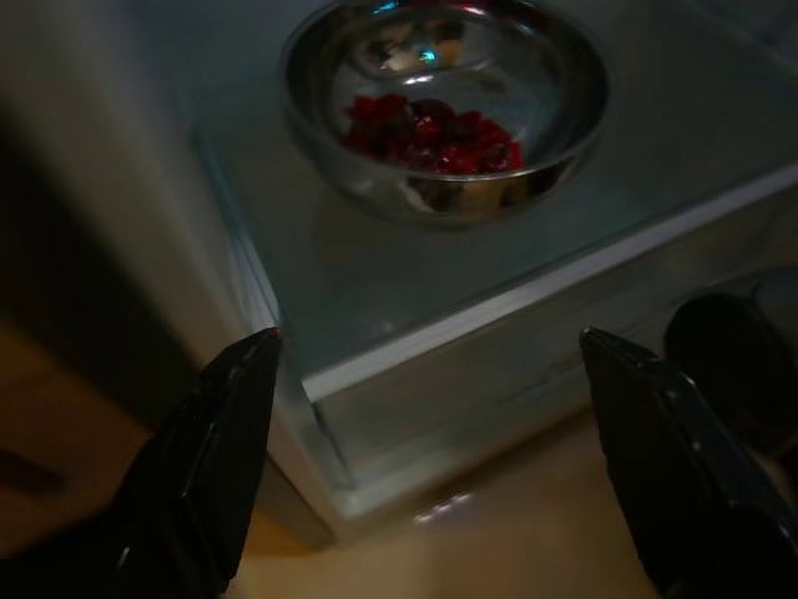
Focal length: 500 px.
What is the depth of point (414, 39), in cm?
29.4
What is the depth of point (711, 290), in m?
0.294
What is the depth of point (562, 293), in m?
0.280
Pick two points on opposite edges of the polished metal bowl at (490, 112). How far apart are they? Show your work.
Real span ≈ 16.1 cm
Edges: (286, 112), (606, 112)
Span in the image = 606 - 286 = 320 px
